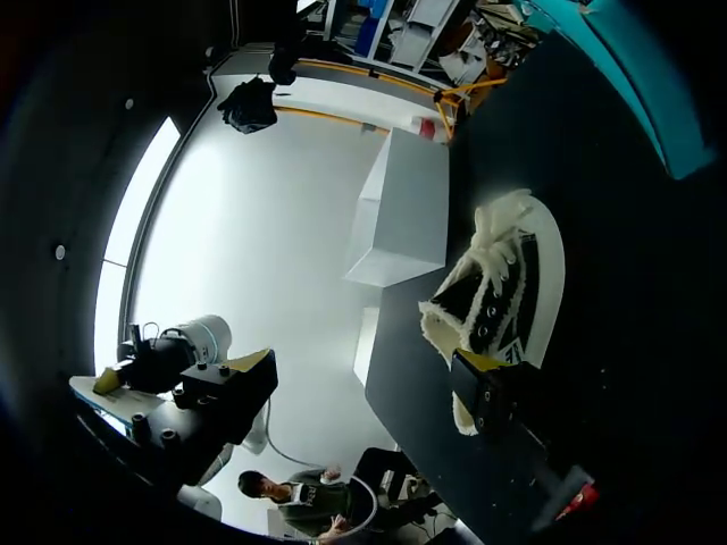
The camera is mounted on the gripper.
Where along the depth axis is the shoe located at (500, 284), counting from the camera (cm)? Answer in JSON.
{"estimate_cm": 17.6}
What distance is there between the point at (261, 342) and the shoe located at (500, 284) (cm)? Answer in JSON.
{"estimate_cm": 158.1}
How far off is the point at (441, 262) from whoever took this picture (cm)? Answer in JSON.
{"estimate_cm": 42.1}
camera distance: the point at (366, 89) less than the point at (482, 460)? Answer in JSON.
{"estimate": false}
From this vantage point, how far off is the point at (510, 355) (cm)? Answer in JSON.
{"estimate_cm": 16.5}
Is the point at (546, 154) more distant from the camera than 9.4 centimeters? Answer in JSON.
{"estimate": true}
